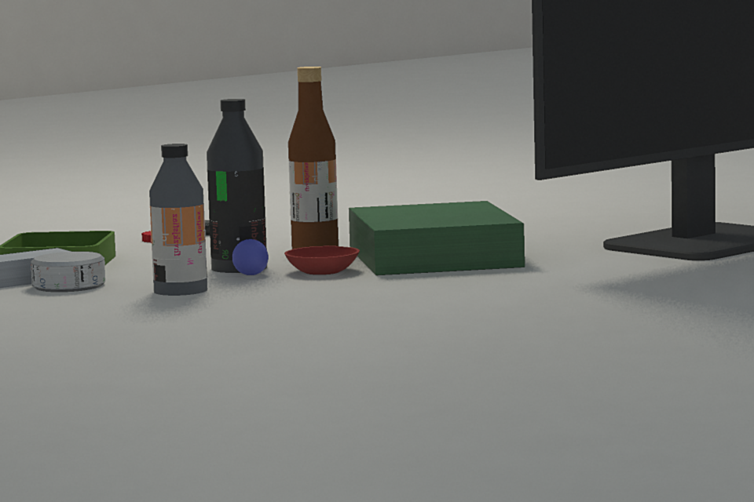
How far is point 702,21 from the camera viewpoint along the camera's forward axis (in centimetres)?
265.4

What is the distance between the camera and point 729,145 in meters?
2.713

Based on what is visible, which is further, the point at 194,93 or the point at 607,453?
the point at 194,93

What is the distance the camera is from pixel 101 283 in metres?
2.519

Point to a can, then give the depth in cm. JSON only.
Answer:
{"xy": [67, 271], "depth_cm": 248.8}

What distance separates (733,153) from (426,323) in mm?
1551

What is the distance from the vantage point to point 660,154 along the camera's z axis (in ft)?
8.615

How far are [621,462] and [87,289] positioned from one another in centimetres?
99.8

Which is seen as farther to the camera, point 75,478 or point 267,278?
point 267,278

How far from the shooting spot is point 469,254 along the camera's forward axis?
2.558 meters

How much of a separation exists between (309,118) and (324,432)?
3.211 feet

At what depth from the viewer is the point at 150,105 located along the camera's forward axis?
194.73 inches

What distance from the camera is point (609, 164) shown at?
8.411ft

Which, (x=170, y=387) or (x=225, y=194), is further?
(x=225, y=194)

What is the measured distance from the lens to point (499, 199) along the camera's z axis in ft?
10.421

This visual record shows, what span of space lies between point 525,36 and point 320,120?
3.914 meters

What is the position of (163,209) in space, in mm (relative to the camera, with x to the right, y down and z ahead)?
(-239, -46, 2438)

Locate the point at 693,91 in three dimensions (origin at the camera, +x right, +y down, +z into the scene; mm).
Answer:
(387, -195, 2655)
